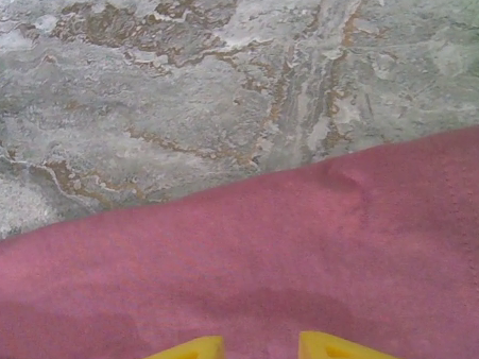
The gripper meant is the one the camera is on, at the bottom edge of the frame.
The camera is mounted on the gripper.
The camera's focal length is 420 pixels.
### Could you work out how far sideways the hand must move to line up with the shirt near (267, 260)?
0.4 centimetres right

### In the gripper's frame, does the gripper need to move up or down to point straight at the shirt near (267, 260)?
down

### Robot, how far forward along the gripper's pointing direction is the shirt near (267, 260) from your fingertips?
~9.1 centimetres

